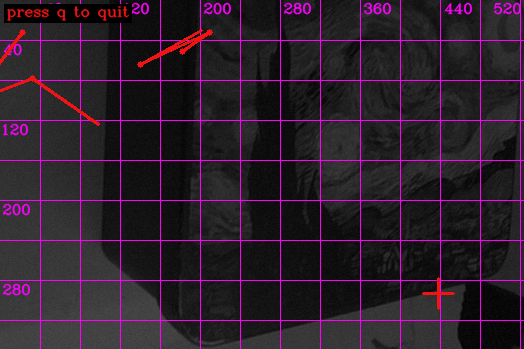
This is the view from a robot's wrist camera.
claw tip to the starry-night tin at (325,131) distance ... 9.5 cm
